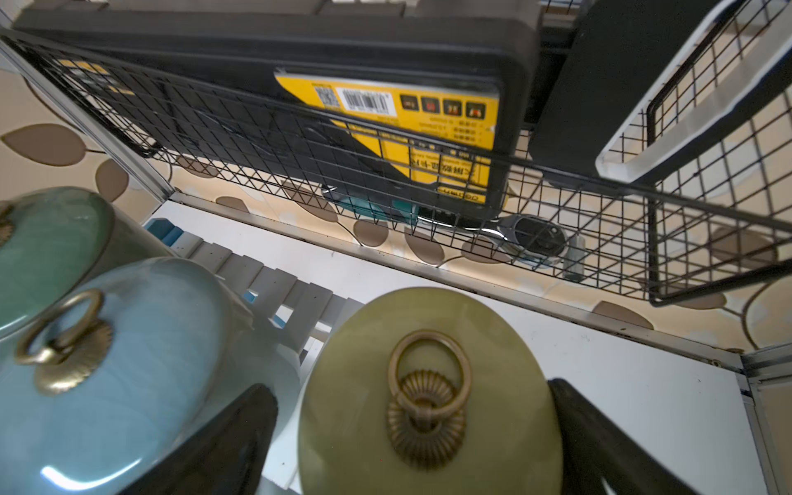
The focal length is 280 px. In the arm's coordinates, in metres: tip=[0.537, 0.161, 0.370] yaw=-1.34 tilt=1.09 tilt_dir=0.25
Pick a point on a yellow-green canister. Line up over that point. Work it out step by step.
Yellow-green canister: pixel (428, 386)
Going straight down, the gripper lands at: (404, 400)
Offset right in the image ≈ 0.008 m
Offset up in the image ≈ -0.001 m
Image right, in the arm's axes = (cos(yaw), sin(yaw)) = (cos(-1.34), sin(-1.34)) = (0.229, -0.973)
Image up, in the arm's axes = (-sin(yaw), cos(yaw)) = (0.973, 0.229)
Move = offset right × image right + offset up × image up = 0.008 × (0.229, -0.973) + (-0.001) × (0.973, 0.229) = (0.001, -0.008) m
Target = tip + move = (0.537, 0.161) + (0.001, -0.008) = (0.538, 0.153) m
Length of the move = √(0.001² + (-0.008)²) = 0.008 m
Lined up before moving (within 0.02 m)? 0.008 < 0.02, so yes
